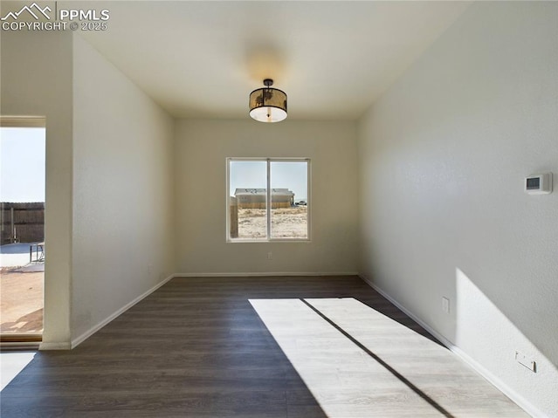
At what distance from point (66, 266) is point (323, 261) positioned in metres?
3.45

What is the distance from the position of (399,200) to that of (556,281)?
1675 millimetres

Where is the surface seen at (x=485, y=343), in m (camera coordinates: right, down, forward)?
(1.48, 0.96, 1.70)

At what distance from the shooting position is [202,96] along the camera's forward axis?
331 centimetres

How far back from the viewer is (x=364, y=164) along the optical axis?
3.97 m

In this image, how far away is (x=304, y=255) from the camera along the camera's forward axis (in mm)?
4265

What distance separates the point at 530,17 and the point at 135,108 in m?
3.68

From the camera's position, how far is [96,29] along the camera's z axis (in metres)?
2.05

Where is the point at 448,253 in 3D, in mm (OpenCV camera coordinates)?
(1471, 387, 2073)

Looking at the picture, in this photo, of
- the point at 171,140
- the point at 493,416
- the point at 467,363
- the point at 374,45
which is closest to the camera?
the point at 493,416

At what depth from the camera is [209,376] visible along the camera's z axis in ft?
5.65

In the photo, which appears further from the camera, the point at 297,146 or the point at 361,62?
the point at 297,146

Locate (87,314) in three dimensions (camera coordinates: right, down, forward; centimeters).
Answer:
(-179, 99, 224)

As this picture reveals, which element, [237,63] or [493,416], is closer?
[493,416]

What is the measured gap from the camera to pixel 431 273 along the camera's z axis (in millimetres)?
2288

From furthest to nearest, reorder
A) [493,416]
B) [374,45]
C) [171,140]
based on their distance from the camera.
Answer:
1. [171,140]
2. [374,45]
3. [493,416]

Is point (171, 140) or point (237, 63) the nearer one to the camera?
point (237, 63)

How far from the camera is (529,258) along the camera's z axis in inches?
55.5

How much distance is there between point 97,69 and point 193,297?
279 cm

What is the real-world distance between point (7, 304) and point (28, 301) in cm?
18

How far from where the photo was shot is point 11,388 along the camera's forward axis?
5.28ft

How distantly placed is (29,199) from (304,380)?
2.74 metres

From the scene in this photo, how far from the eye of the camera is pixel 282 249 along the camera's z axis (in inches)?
168
